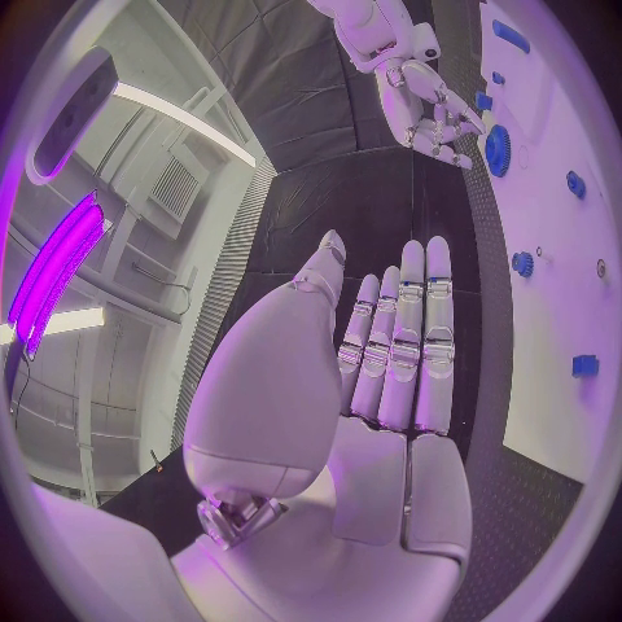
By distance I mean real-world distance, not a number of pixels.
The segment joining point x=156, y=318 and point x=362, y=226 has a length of 199.2 cm.
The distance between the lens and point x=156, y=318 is 138.6 cm.
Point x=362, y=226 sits 82.5 cm from the camera.
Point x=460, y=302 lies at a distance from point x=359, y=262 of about 47.0 cm.
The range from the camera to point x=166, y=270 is 167.1 cm.
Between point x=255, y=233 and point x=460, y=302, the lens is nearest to point x=460, y=302.
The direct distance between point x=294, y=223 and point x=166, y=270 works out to 178.2 cm.
